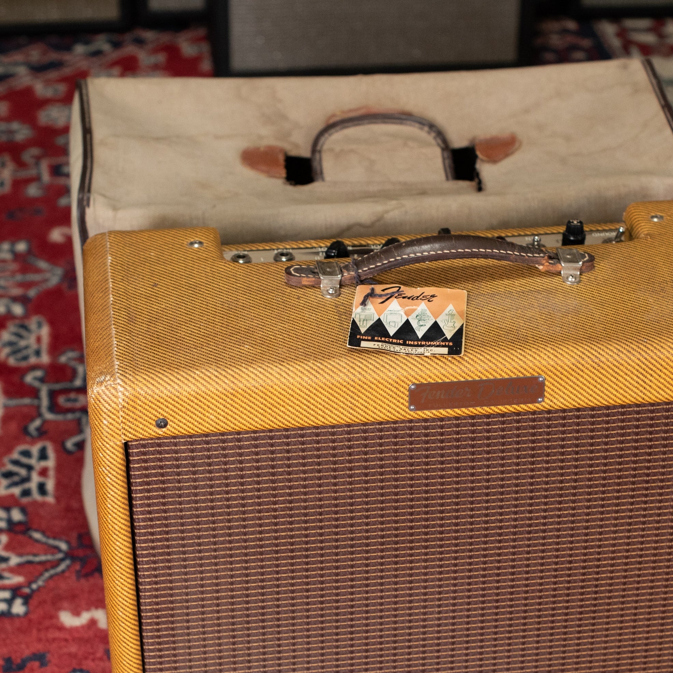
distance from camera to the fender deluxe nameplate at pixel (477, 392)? I'd say 133 centimetres.
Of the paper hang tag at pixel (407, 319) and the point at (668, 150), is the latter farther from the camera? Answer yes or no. yes
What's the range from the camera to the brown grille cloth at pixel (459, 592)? Roughly 143 centimetres from the viewpoint.
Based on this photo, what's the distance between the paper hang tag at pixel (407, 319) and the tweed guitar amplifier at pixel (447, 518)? roughly 15 centimetres
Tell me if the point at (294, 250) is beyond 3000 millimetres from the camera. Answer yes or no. no
